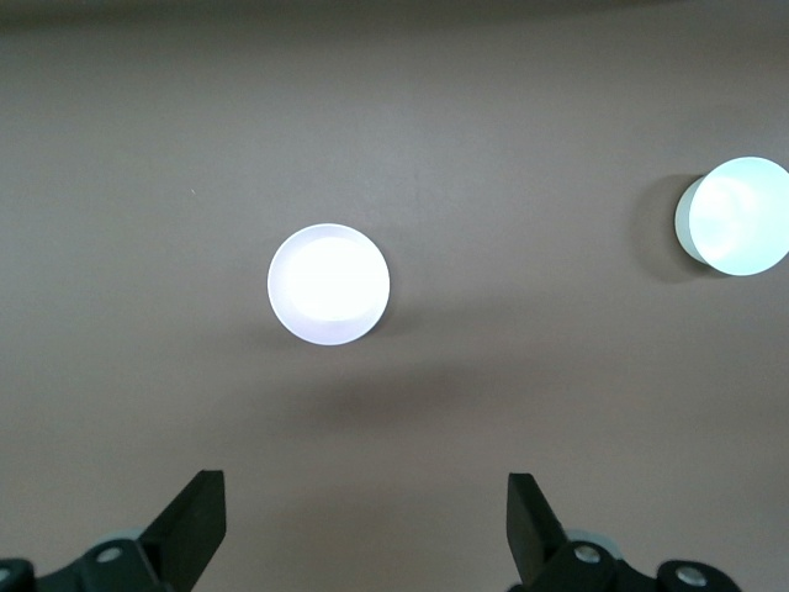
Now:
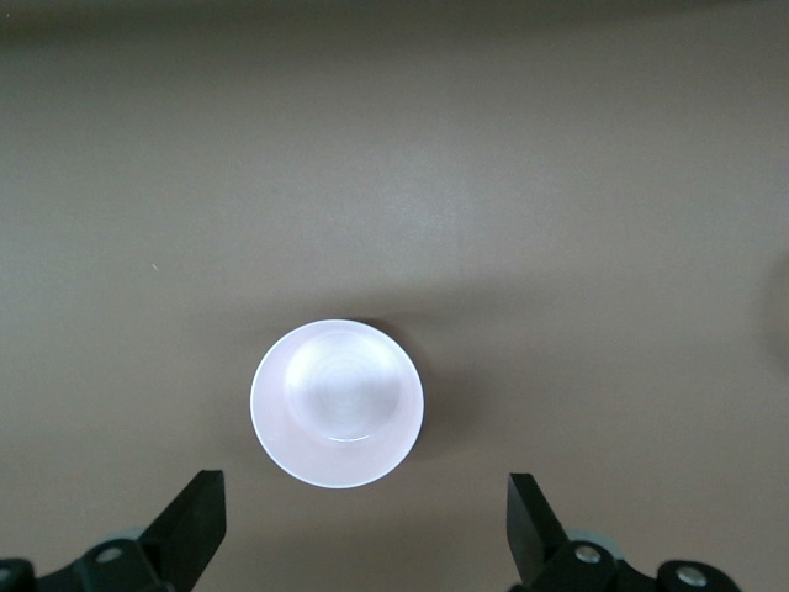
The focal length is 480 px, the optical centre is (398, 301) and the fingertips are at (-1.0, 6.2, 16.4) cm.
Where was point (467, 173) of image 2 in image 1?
[421, 128]
